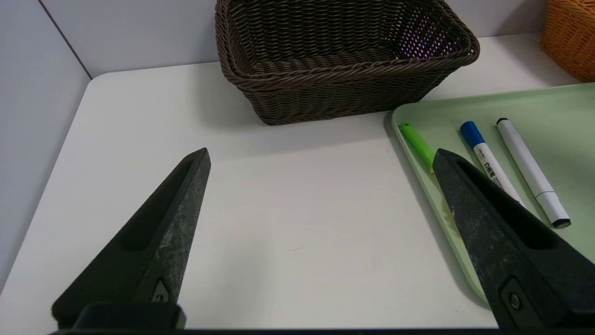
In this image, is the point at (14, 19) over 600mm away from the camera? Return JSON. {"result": false}
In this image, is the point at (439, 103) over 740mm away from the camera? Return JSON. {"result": false}
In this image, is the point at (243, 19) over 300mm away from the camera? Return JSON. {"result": true}
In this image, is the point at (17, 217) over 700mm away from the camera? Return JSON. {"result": false}
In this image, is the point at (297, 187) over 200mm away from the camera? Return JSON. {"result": true}
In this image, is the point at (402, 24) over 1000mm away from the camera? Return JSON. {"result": false}
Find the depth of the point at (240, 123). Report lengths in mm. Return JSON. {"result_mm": 408}
